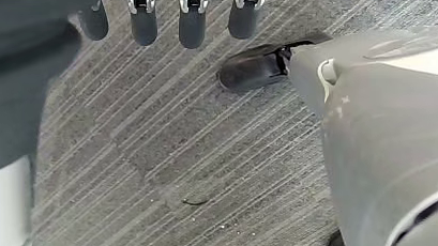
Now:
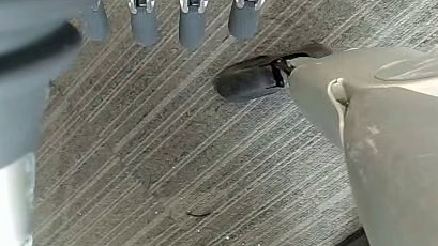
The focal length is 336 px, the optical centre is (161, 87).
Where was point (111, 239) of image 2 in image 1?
[104, 227]
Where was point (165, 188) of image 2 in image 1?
[161, 176]
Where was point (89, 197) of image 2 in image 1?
[83, 184]
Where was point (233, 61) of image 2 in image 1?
[236, 48]
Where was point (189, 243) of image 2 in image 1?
[183, 232]
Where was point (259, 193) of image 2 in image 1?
[256, 181]
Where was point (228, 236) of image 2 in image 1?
[223, 225]
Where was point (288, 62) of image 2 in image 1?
[292, 50]
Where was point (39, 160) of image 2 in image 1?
hidden
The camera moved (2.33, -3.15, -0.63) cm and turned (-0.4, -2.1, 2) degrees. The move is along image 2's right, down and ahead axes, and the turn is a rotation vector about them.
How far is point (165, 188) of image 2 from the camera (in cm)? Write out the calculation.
In image 1: (161, 176)
Lens distortion: small
Without the rotation = (161, 176) rotated by (0.4, 2.1, -2) degrees = (176, 173)
Parallax in y = 173 - 188 = -15 px
Pixels from centre = 173 - 87 = 86 px
Depth = (focal length * move down - pixels from centre * move ahead) / parallax = (336 * (-3.15) - 86 * (-0.63)) / (-15) = (-1058.4 - (-54.18)) / (-15) = -1004.22 / (-15) = 66.9 cm
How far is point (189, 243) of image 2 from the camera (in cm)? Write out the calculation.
In image 1: (183, 232)
Lens distortion: small
Without the rotation = (183, 232) rotated by (0.4, 2.1, -2) degrees = (200, 229)
Parallax in y = 229 - 243 = -14 px
Pixels from centre = 229 - 87 = 142 px
Depth = (focal length * move down - pixels from centre * move ahead) / parallax = (336 * (-3.15) - 142 * (-0.63)) / (-14) = (-1058.4 - (-89.46)) / (-14) = -968.94 / (-14) = 69.2 cm
